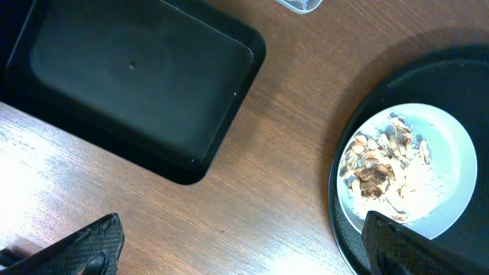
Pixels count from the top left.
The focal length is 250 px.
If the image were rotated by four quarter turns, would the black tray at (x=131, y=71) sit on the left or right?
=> Left
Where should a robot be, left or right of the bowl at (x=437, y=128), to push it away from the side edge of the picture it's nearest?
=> Right
